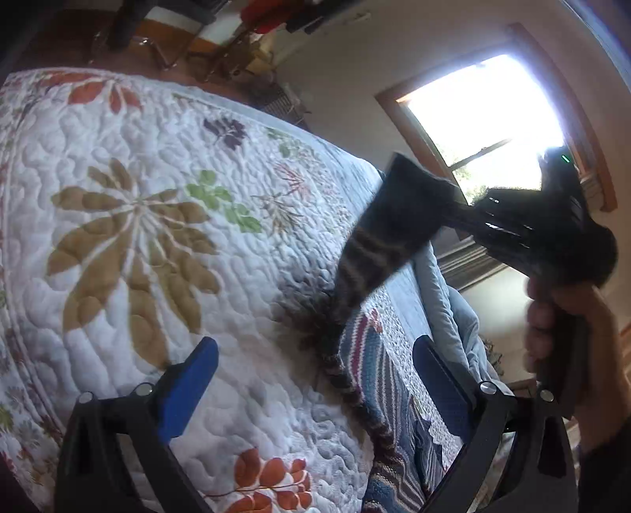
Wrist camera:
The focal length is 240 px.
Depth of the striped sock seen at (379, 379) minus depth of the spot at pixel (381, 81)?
roughly -1248 mm
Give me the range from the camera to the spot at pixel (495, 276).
roughly 1570 mm
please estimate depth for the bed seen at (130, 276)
roughly 105 mm
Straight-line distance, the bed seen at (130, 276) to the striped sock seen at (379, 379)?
roughly 294 mm
